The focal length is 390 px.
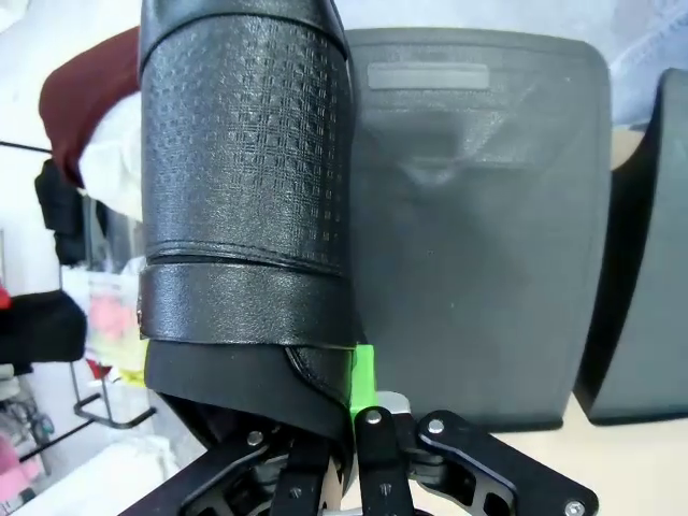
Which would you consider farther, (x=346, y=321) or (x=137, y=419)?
(x=137, y=419)

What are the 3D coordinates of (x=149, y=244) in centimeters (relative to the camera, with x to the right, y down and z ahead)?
(-5.3, -0.5, 9.6)

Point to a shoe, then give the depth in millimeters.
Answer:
[248, 194], 95 millimeters

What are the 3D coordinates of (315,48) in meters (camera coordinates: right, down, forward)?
(-0.009, -0.062, 0.101)

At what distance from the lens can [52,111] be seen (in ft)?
1.760

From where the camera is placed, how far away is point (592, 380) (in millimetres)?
243

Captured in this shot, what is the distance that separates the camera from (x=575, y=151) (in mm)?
185

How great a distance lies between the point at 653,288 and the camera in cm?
20.2

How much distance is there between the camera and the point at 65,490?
102.9 cm

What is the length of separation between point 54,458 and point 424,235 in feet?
8.580

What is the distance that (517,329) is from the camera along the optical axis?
224mm

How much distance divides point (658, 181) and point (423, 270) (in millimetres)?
161

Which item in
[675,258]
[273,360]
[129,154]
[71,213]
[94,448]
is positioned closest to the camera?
[273,360]

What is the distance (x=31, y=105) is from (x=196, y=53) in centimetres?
229.9

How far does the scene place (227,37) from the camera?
0.093 m

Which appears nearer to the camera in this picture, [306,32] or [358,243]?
[306,32]

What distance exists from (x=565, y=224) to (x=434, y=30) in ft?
0.426

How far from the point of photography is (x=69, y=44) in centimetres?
140.7
